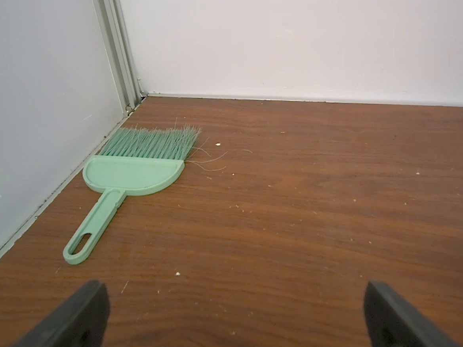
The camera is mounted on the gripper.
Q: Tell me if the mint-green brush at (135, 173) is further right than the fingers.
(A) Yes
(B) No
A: (B)
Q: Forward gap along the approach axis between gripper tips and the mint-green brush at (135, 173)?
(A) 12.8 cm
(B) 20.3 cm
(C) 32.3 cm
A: (B)
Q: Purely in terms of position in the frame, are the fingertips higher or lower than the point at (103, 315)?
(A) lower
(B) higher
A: (B)
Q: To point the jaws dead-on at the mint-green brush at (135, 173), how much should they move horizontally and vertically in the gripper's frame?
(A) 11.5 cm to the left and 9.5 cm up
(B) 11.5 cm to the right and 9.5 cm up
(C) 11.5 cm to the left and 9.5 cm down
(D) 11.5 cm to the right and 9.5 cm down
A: (C)
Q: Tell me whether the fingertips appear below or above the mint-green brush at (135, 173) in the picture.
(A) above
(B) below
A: (B)
